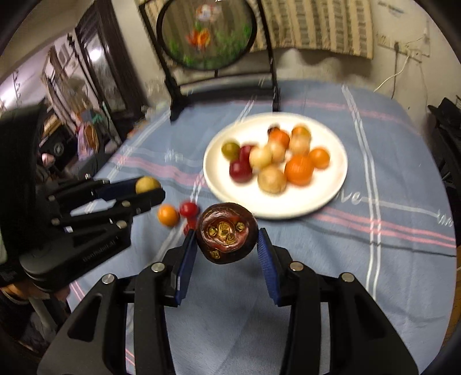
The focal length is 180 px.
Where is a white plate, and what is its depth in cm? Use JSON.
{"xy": [296, 201], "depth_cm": 25.3}
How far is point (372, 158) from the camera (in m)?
0.25
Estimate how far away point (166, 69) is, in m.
0.47
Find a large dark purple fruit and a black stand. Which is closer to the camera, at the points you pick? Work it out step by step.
Large dark purple fruit: at (226, 227), depth ≈ 11.1 cm
Black stand: at (180, 100), depth ≈ 55.7 cm
Compare the depths: 11.1 < 55.7
Closer to the camera: large dark purple fruit
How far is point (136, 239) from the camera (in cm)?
28.2
